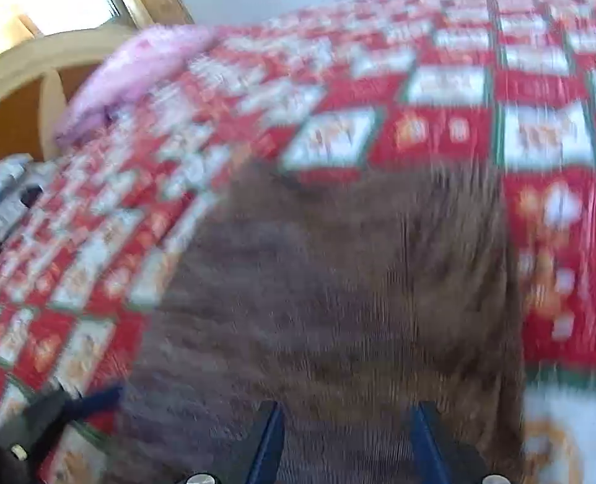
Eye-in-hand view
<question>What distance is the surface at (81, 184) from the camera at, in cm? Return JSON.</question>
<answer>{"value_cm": 70.0}</answer>
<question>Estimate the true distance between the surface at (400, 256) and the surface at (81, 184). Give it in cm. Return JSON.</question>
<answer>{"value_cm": 72.8}</answer>
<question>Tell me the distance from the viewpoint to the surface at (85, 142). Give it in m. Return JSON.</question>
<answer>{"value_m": 1.067}</answer>
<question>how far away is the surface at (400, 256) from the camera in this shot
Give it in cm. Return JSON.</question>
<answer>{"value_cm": 19.6}</answer>
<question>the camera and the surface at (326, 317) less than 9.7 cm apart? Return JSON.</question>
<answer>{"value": false}</answer>
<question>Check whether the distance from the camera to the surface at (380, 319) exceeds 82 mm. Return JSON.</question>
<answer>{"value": true}</answer>
